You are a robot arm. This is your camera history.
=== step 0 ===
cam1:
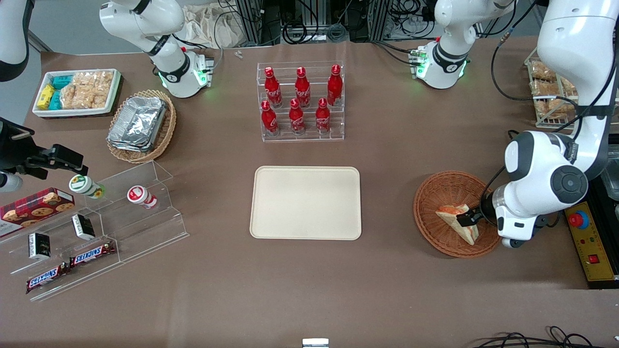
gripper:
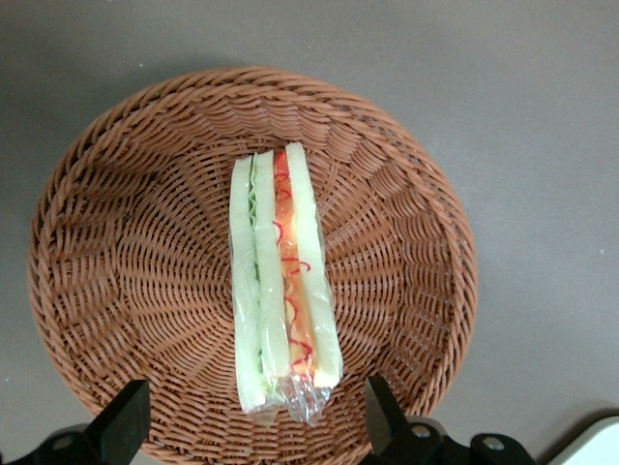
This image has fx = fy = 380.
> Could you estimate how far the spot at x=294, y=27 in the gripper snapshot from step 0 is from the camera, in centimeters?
I'd estimate 25.1 centimetres.
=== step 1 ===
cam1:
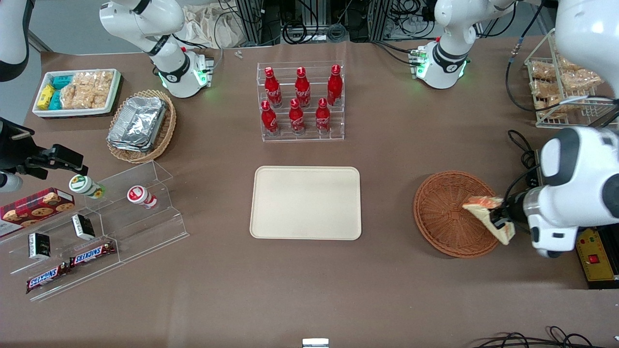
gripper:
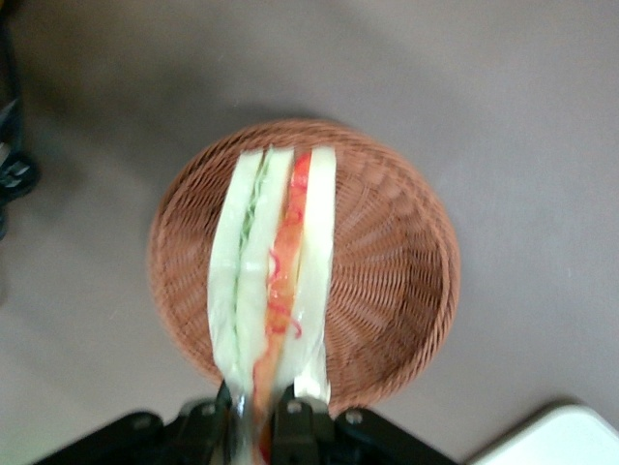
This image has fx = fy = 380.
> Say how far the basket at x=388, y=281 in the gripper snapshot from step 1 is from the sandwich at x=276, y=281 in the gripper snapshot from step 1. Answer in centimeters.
I get 25.5 centimetres.
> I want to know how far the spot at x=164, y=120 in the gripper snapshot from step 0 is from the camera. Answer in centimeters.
22.4 centimetres or so.
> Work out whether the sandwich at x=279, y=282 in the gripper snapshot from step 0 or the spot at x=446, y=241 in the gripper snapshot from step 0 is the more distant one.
It would be the spot at x=446, y=241 in the gripper snapshot from step 0.
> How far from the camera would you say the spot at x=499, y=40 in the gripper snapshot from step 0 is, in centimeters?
It's 25.3 centimetres away.
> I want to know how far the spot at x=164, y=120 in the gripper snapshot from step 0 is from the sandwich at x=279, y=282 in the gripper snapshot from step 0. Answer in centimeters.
Close to 12.3 centimetres.
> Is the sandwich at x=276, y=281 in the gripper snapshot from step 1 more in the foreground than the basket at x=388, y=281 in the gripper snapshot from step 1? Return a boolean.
true
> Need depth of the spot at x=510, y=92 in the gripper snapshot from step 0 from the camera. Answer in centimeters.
Roughly 26.2 centimetres from the viewpoint.
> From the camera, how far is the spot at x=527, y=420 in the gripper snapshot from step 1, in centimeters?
The spot at x=527, y=420 in the gripper snapshot from step 1 sits about 42.9 centimetres away.
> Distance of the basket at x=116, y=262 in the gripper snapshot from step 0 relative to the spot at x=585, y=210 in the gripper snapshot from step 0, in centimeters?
That's roughly 35.8 centimetres.
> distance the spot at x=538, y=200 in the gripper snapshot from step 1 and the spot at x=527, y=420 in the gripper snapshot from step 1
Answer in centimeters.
Around 25.9 centimetres.
